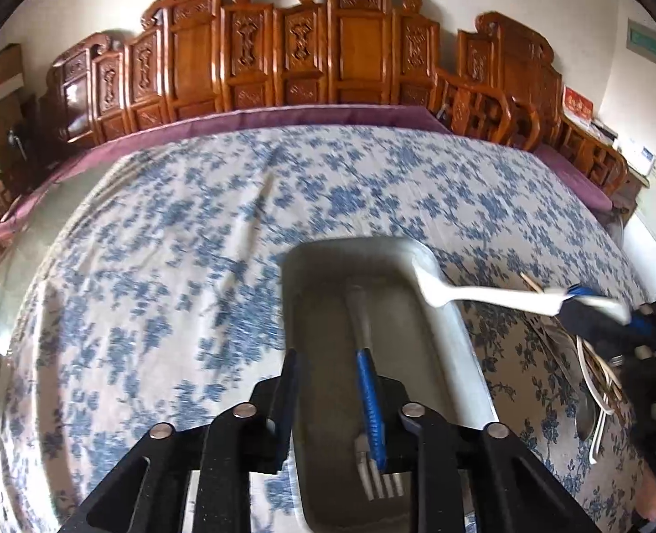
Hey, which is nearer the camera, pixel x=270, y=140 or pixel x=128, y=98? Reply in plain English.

Pixel x=270, y=140 is the nearer one.

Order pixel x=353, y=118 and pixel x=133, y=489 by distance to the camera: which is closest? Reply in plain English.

The closer one is pixel x=133, y=489.

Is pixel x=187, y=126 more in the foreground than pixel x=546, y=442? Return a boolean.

false

